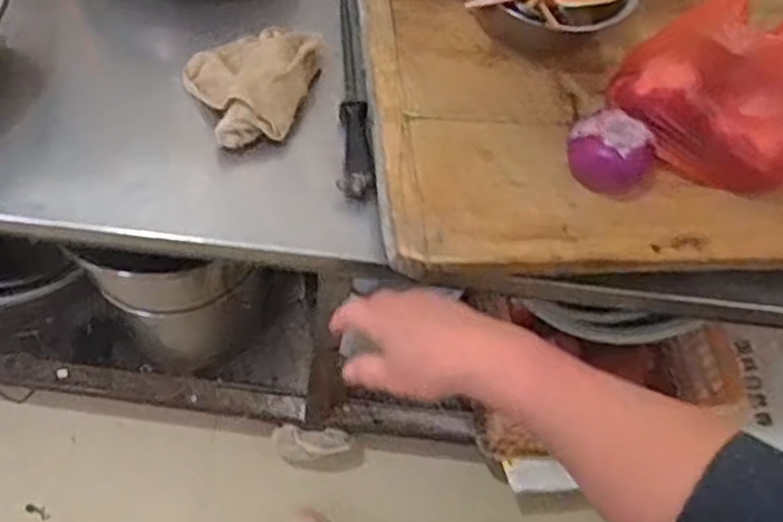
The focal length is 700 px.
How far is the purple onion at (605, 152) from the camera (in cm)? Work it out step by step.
Endpoints: (565, 150), (655, 150)
Real size ≈ 9.5 cm
Apparent size = 655 - 565 = 90 px
Depth = focal length · real size / apparent size = 700 · 9.5 / 90 = 73.9 cm
